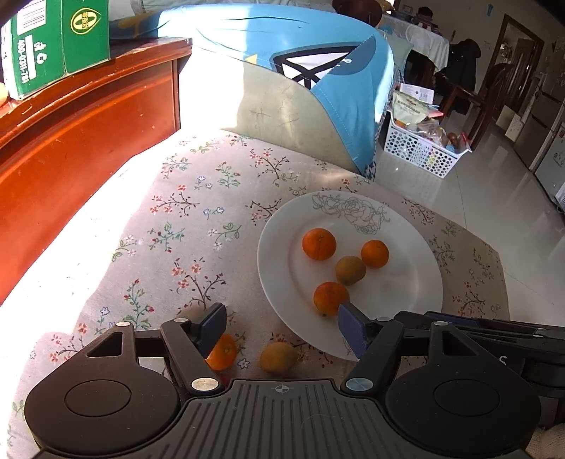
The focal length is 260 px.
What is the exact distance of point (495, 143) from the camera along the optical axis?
193.2 centimetres

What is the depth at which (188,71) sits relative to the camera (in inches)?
13.31

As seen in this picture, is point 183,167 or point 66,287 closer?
point 66,287

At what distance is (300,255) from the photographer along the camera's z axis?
26.2 centimetres

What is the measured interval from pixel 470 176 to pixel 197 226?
1570 mm

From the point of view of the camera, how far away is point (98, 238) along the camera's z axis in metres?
0.245

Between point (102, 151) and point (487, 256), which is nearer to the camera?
point (102, 151)

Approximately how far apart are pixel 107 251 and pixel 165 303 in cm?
9.6

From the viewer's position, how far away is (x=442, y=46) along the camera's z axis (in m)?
1.410

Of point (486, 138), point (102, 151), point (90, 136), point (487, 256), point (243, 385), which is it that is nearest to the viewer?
point (243, 385)

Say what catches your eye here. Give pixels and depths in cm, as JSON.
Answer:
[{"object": "white plate", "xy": [278, 268], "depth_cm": 24.2}, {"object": "white basket", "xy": [420, 151], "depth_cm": 104.7}, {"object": "wooden cabinet", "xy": [81, 130], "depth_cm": 22.1}, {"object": "floral tablecloth", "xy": [169, 226], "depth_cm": 27.2}]

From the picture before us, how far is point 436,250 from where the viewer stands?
0.989 feet

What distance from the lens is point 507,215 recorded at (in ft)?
3.505

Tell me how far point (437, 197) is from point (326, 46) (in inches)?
38.13

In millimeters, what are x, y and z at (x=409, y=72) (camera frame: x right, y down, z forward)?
(1217, -1652, 1936)

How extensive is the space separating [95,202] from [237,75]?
263 millimetres

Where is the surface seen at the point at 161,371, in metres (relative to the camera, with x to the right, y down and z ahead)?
(-0.096, 0.101, 0.175)

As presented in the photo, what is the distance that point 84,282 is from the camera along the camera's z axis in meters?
0.209
